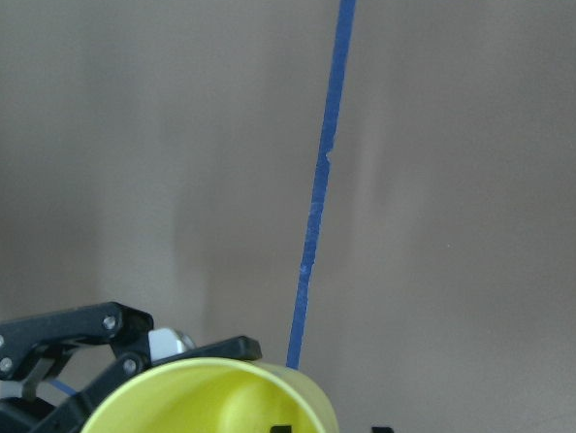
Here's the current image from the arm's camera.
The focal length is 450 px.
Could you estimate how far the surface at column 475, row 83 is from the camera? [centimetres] The surface at column 475, row 83 sits about 24.4 centimetres away.
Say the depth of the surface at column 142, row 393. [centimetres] Roughly 16.6 centimetres from the viewpoint.
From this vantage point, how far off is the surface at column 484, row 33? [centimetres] 23.8 centimetres.
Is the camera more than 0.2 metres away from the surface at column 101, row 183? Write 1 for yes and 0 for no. 1
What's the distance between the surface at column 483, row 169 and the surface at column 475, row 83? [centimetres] I get 4.8 centimetres.
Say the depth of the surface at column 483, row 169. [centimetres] Roughly 25.0 centimetres from the viewpoint.
